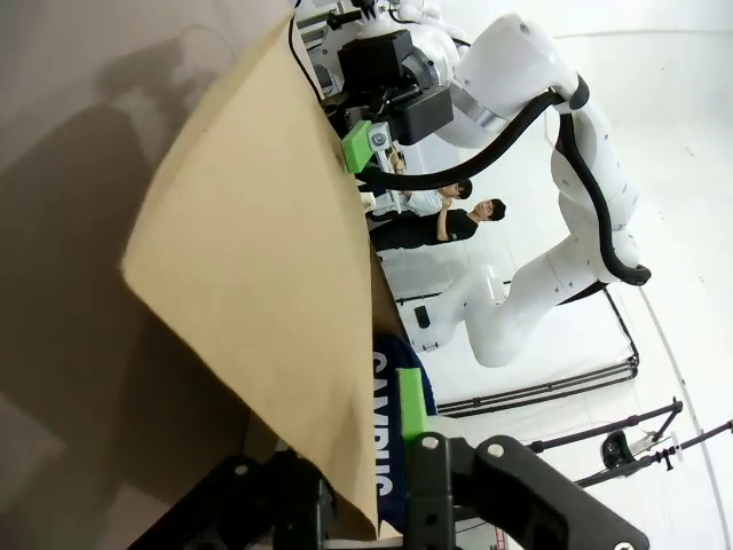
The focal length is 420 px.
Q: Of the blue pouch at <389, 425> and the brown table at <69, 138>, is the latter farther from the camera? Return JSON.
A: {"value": false}
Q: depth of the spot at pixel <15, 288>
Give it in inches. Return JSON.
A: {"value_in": 4.2}
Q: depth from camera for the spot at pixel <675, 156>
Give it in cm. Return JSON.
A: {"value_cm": 316.3}
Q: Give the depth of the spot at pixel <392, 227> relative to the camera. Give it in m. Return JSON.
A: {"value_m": 3.148}
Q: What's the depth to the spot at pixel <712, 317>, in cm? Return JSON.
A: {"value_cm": 229.3}
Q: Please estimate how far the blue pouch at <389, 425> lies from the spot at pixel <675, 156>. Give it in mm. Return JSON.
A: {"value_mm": 4328}
